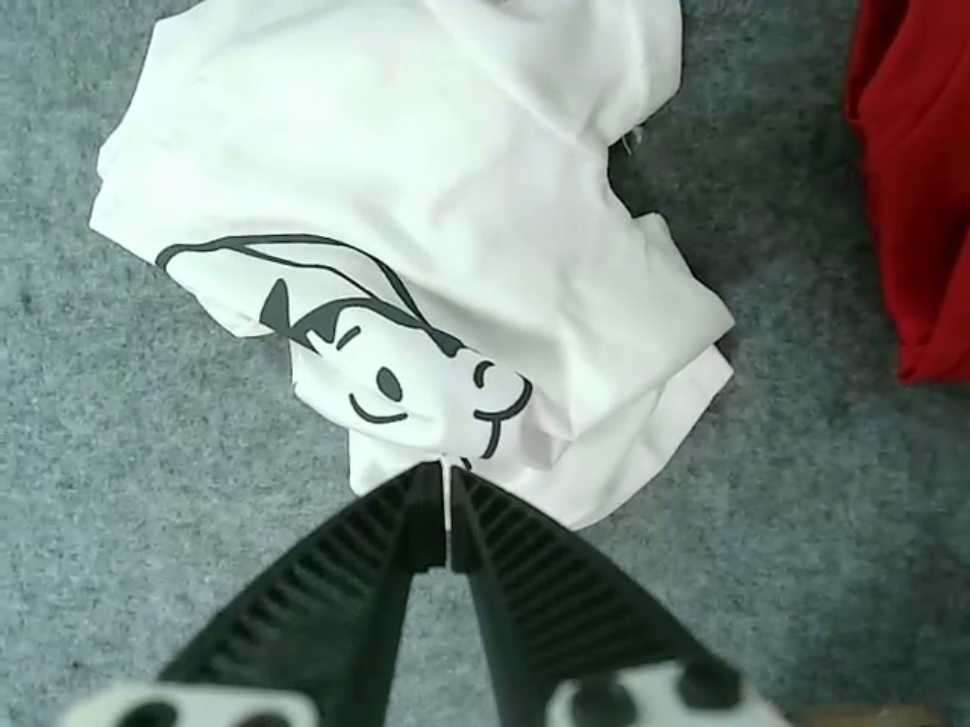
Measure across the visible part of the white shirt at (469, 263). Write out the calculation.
Physical span ≈ 15.7 cm
Edge pixels: (158, 263), (684, 263)
Span in the image = 684 − 158 = 526 px
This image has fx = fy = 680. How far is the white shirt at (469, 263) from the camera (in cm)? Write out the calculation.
Distance = focal length × physical span ÷ span in the image = 680 × 15.7 ÷ 526 = 20.3 cm
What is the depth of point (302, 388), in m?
0.206
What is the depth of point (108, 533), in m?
0.289
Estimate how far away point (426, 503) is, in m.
0.121
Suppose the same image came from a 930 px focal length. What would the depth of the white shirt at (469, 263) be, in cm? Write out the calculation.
Distance = focal length × physical span ÷ span in the image = 930 × 15.7 ÷ 526 = 27.8 cm
